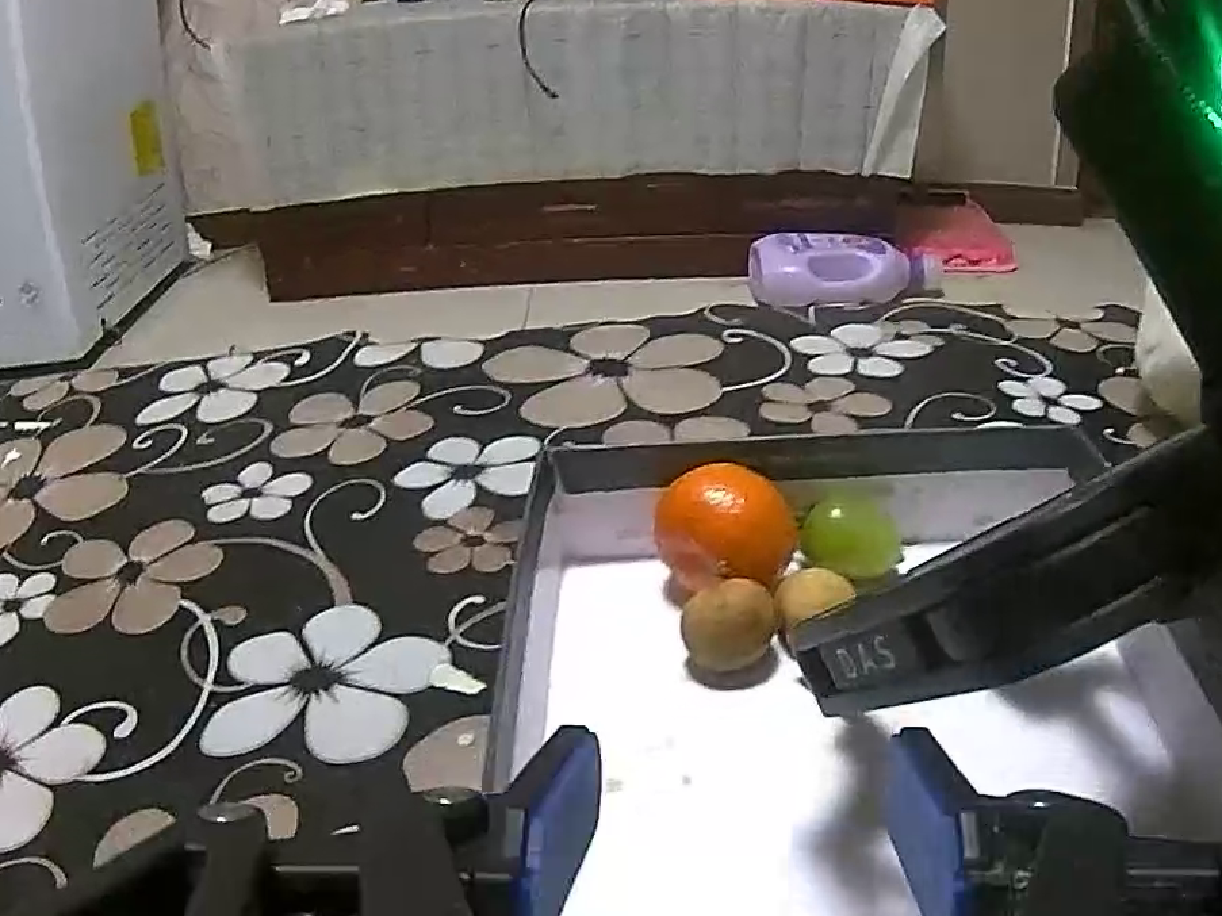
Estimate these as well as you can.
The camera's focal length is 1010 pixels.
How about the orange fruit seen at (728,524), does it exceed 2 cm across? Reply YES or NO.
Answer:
YES
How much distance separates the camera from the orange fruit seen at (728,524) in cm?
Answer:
28.6 cm
